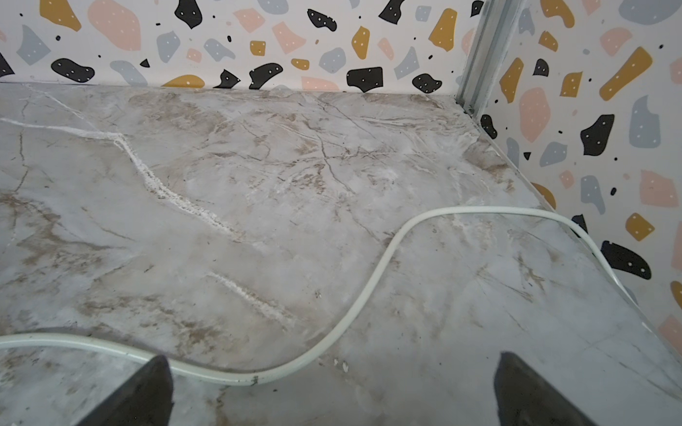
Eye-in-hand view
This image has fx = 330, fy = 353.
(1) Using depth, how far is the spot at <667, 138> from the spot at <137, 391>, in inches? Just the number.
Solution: 15.3
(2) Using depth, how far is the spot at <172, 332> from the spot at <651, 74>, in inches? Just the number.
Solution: 16.6
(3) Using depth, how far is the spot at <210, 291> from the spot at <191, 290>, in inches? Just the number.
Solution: 0.5
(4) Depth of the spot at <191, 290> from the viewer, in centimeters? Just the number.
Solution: 21.5
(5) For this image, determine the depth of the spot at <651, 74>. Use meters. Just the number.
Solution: 0.283
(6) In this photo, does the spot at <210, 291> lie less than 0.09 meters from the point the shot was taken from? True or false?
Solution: false
